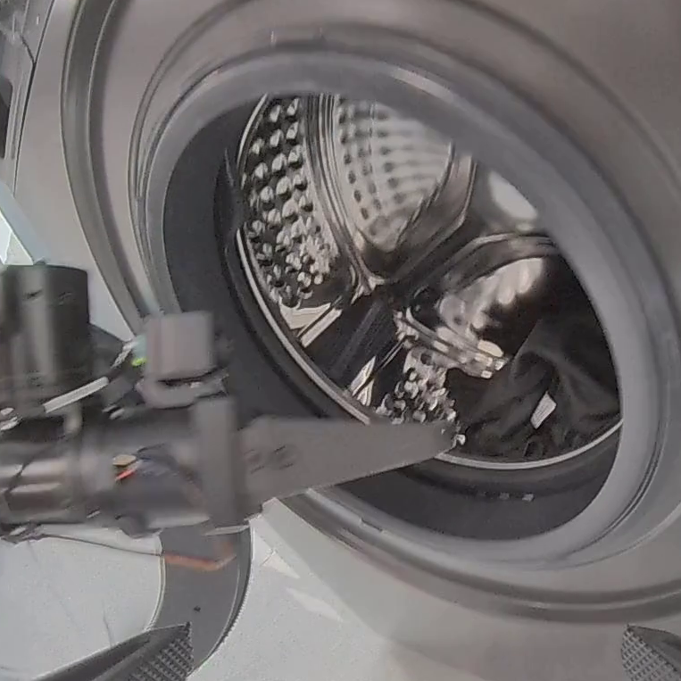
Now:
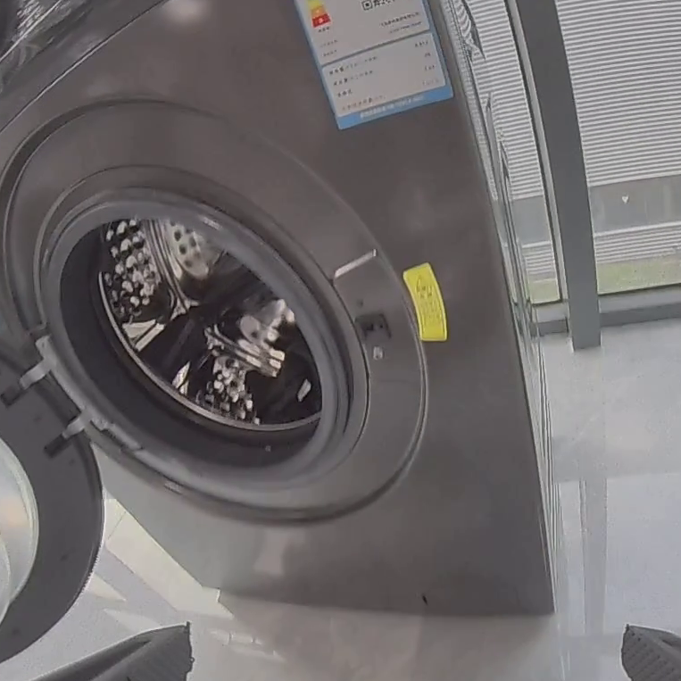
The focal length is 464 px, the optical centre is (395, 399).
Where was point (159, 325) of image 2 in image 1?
[334, 311]
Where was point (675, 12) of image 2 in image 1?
out of view
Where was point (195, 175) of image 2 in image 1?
out of view
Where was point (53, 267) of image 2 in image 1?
[149, 221]
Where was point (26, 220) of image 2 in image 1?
[110, 155]
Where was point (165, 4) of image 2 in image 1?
out of view
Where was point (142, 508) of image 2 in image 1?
[304, 545]
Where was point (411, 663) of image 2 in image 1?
out of view
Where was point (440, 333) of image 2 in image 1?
out of view
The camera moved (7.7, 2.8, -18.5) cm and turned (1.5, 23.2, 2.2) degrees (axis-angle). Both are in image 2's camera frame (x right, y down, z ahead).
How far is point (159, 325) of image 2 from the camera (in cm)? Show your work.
In image 1: (334, 311)
Lens distortion: too large to triangulate
Depth by eye ≈ 68.5 cm
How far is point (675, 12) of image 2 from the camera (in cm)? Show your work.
In image 1: out of view, so can't triangulate
Depth by eye ≈ 65.4 cm
